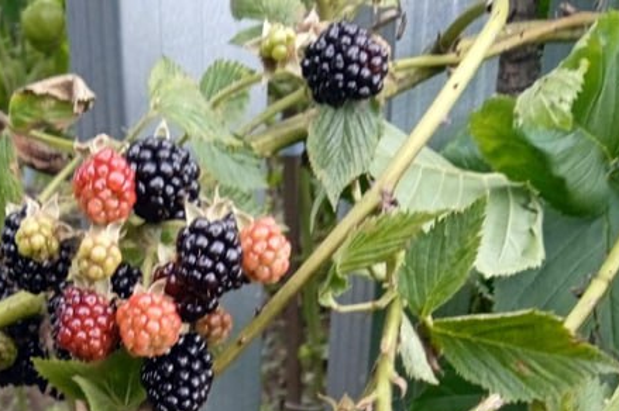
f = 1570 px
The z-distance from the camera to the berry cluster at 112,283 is 16.8 in.
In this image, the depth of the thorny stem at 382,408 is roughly 17.1 in.
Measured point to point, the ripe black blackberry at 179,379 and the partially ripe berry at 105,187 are 2.3 in apart.
